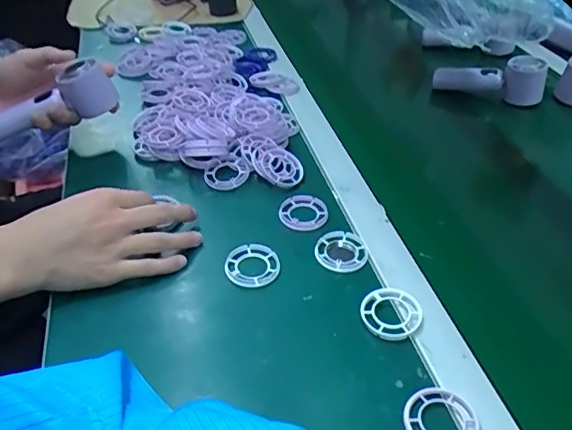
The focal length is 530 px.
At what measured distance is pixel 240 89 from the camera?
85.1 cm

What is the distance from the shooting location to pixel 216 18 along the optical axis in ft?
3.788

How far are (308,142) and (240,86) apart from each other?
8.06 inches

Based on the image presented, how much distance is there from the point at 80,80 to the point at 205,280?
325 mm

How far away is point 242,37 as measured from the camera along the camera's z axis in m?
1.049

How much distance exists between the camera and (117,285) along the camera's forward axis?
1.628ft

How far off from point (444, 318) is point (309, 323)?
12.0cm

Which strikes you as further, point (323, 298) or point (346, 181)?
point (346, 181)

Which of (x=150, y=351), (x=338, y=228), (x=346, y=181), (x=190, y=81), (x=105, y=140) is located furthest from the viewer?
(x=190, y=81)

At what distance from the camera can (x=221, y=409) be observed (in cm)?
28.0

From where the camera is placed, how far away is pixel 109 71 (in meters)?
0.702

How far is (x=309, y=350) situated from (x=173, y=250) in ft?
0.567

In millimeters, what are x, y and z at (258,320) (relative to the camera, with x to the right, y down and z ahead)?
(-25, 97, 487)

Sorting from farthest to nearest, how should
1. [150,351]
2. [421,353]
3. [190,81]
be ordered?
1. [190,81]
2. [150,351]
3. [421,353]

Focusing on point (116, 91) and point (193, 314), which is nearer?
point (193, 314)

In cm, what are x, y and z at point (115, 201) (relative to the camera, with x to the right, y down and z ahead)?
(-16.1, -1.3, 49.9)

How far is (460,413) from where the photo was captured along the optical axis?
398mm

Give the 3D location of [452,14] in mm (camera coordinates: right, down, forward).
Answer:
(301, -362, 951)

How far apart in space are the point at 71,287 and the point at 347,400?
267 mm

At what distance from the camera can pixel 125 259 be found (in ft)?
1.606

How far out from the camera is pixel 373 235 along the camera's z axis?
557 millimetres

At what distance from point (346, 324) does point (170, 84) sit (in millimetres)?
539

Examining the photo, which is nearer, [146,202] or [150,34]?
[146,202]
